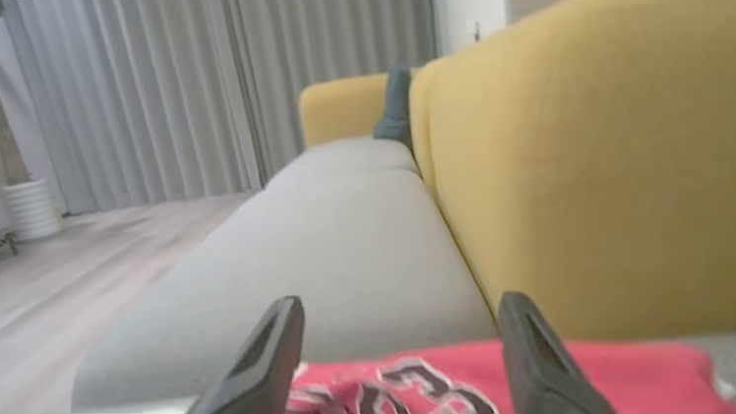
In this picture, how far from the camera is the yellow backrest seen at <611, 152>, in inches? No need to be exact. It's roughly 18 in from the lens.
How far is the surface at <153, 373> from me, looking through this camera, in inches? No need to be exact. Approximately 23 in.
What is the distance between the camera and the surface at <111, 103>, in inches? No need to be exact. I'd say 149 in.
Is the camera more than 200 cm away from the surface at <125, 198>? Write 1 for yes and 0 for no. 1
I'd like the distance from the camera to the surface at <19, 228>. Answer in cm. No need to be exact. Its depth is about 308 cm.
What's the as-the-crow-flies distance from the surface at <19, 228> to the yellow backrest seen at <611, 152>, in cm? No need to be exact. About 356 cm.
